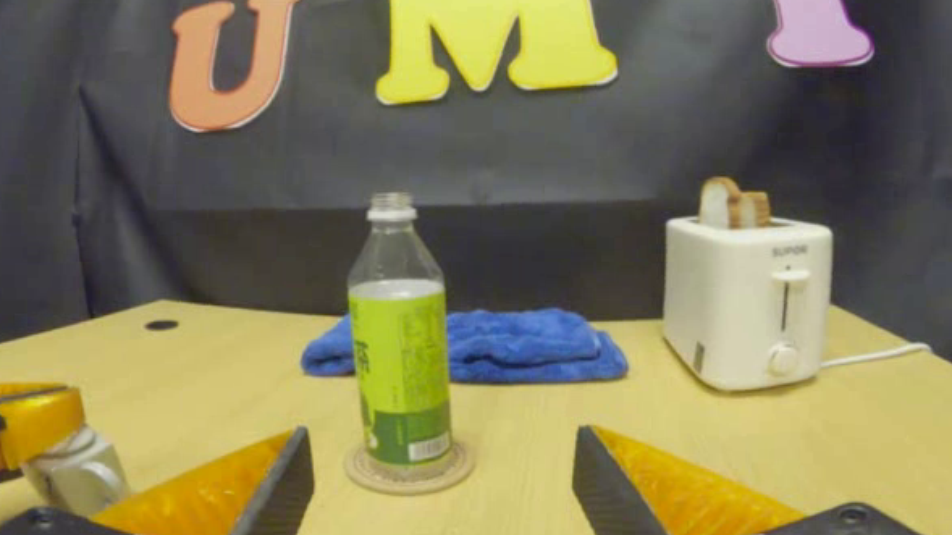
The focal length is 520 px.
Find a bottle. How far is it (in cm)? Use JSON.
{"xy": [395, 280], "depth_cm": 31.4}
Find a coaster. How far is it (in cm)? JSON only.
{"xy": [380, 477], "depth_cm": 32.1}
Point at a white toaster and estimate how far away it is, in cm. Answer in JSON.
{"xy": [745, 275], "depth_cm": 38.3}
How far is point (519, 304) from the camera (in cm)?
71.5
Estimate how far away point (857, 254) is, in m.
0.542
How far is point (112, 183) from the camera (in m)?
1.045
